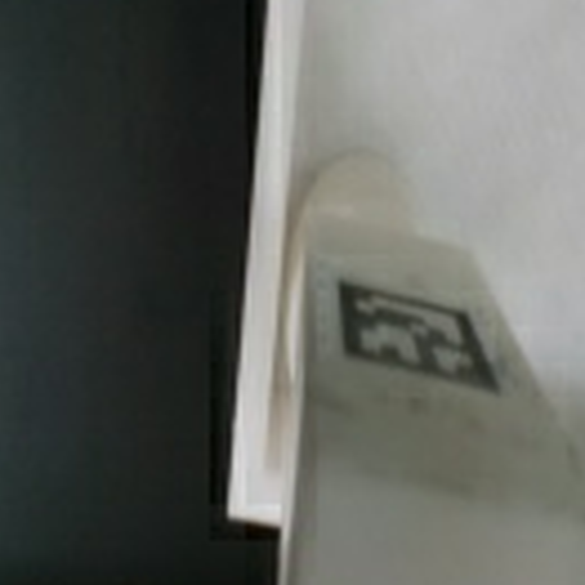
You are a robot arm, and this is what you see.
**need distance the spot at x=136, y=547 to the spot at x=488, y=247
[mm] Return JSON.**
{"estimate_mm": 94}

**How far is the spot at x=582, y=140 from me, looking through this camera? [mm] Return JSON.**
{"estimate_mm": 159}

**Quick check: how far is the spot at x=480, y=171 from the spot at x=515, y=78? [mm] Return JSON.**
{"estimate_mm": 14}

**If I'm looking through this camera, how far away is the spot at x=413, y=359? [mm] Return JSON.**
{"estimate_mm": 86}

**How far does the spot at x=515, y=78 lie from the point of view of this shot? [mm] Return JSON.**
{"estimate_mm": 156}

